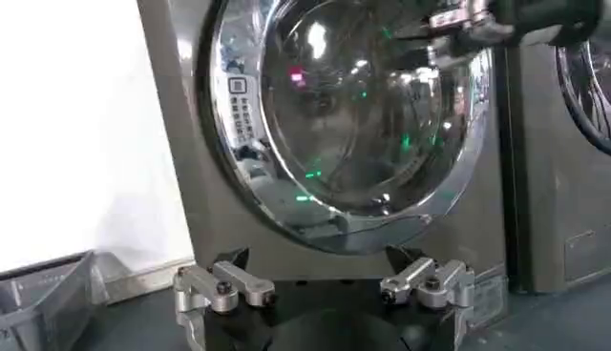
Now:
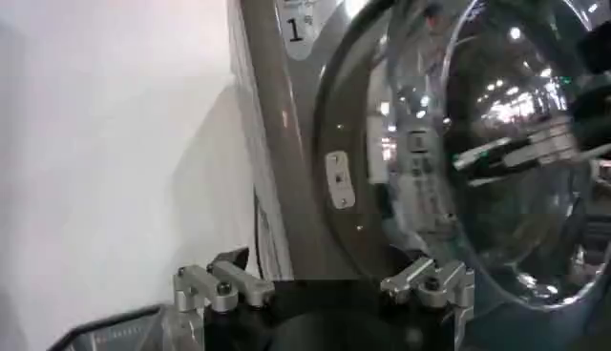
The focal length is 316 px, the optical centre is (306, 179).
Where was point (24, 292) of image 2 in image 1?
out of view
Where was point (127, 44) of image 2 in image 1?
out of view
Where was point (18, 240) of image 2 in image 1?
out of view
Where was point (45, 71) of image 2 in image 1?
out of view
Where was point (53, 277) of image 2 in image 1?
out of view
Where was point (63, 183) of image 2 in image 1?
out of view
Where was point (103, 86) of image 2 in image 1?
out of view
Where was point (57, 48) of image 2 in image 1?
out of view
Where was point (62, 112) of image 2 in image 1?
out of view
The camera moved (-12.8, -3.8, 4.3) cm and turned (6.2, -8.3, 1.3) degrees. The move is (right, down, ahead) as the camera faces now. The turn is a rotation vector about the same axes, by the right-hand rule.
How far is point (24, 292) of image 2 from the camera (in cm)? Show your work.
In image 1: out of view, so can't triangulate
Estimated depth ≈ 104.2 cm
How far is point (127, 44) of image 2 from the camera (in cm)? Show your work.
In image 1: out of view, so can't triangulate
Estimated depth ≈ 112.8 cm
